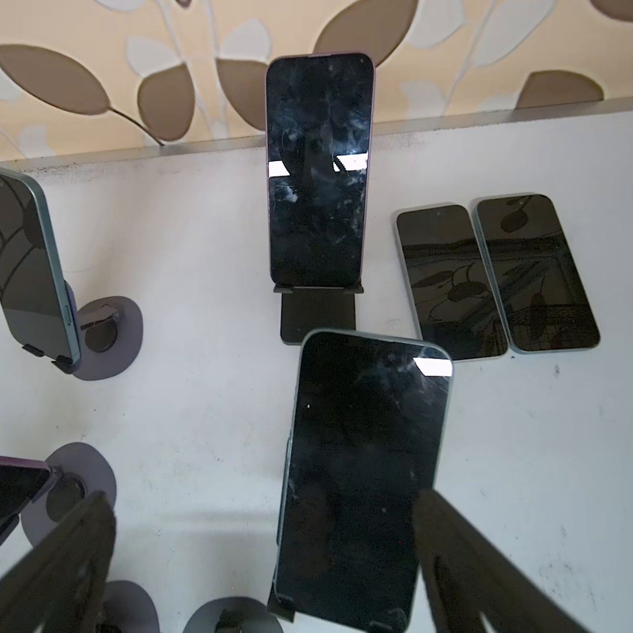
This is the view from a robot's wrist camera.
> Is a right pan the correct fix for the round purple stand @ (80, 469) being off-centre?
no
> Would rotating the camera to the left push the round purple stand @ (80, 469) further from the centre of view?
no
